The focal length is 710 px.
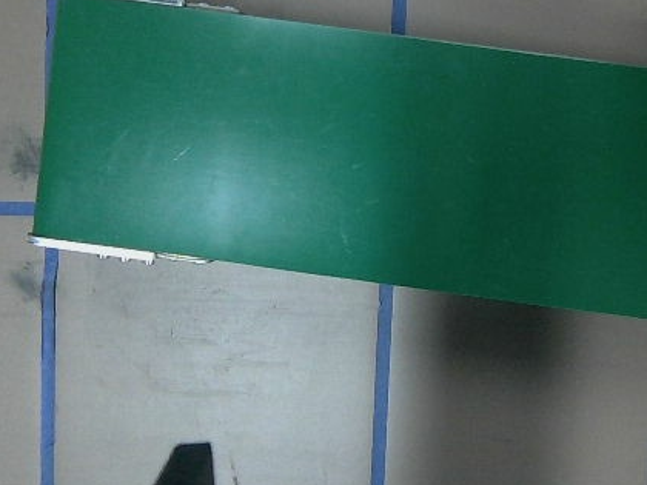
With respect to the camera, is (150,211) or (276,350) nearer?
(150,211)

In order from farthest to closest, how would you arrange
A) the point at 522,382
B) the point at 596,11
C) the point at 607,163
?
the point at 522,382
the point at 596,11
the point at 607,163

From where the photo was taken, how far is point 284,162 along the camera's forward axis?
1.412 feet

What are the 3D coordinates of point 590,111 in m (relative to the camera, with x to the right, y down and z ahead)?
(0.159, -0.078, 0.412)

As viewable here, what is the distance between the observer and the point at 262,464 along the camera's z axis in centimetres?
53.1

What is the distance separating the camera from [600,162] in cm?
41.5

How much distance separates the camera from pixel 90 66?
1.419ft

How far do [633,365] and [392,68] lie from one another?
27.2 centimetres

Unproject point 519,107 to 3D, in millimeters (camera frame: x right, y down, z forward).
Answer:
(117, -81, 415)

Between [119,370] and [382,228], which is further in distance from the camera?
[119,370]

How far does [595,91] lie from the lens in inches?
16.14

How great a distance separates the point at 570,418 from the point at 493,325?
3.39 inches

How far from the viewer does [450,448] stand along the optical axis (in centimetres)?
51.5

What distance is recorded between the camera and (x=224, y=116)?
0.430 meters

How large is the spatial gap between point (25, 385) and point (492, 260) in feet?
1.147

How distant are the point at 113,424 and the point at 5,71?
26.4cm

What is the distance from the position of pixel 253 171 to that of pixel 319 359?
0.516 ft

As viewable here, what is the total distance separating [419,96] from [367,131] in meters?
0.038

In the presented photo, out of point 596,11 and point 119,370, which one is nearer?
point 596,11

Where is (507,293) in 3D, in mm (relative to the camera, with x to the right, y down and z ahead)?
(111, 31, 428)

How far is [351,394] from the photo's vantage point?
51.8 centimetres

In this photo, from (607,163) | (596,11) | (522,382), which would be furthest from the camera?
(522,382)

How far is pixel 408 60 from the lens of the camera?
417mm
